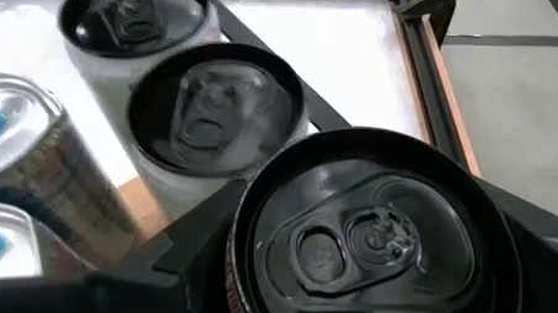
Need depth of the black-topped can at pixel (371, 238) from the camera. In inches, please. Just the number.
3.3
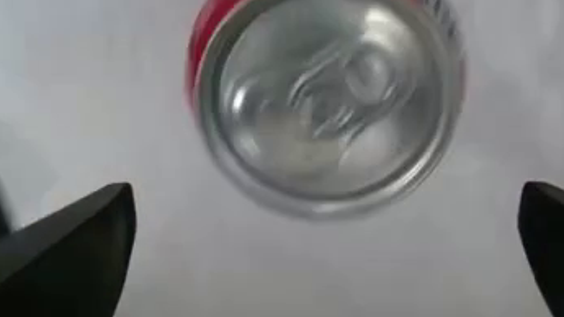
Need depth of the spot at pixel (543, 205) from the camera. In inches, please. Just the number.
4.1
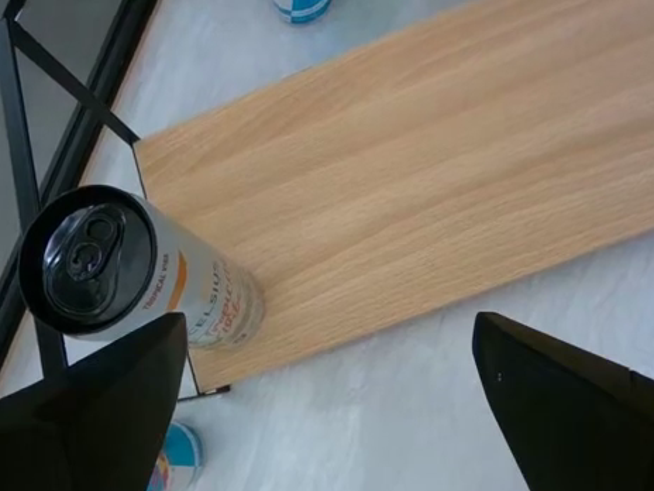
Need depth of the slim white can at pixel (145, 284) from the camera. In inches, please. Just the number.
5.9
